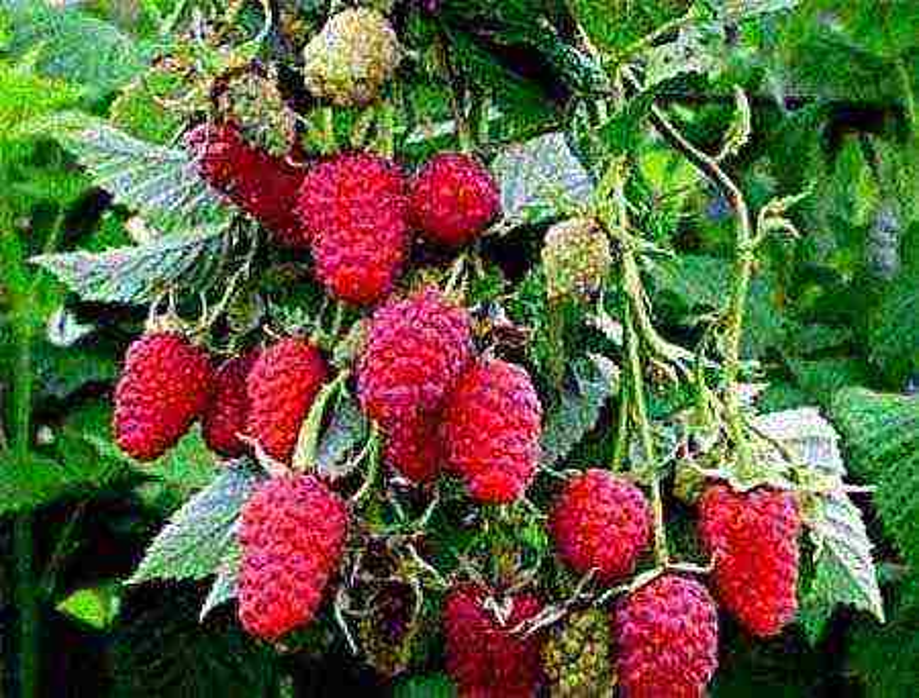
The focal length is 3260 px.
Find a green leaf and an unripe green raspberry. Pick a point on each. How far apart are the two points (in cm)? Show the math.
Green leaf: at (828, 521), depth ≈ 66.3 cm
Unripe green raspberry: at (352, 58), depth ≈ 58.9 cm
Difference in the image plane ≈ 12.9 cm
Depth difference = 66.3 - 58.9 = 7.4 cm
Distance = √(difference in the image plane² + depth difference²) = √(12.9² + 7.4²) = 14.9 cm
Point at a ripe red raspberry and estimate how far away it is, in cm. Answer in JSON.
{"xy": [288, 552], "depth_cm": 57.4}
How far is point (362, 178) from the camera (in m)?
0.588
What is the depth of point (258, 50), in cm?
60.4
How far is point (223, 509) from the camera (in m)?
0.642
